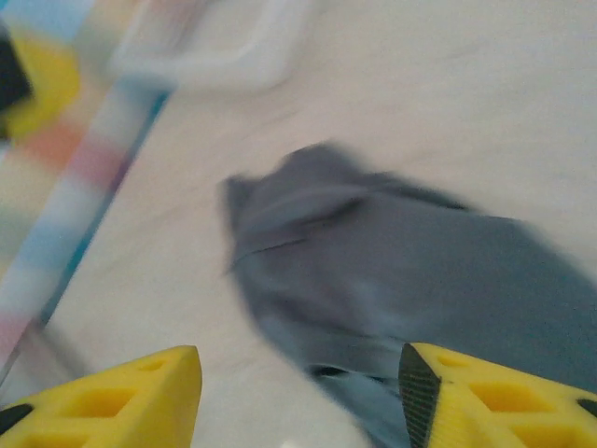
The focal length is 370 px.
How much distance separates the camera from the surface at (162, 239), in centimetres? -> 55.3 centimetres
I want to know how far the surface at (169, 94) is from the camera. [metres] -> 0.694 metres
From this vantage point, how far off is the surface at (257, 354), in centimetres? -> 40.1 centimetres
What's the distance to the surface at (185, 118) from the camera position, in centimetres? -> 63.8 centimetres
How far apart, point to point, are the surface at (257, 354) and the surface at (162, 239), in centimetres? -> 25.0 centimetres
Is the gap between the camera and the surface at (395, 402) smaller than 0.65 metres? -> yes
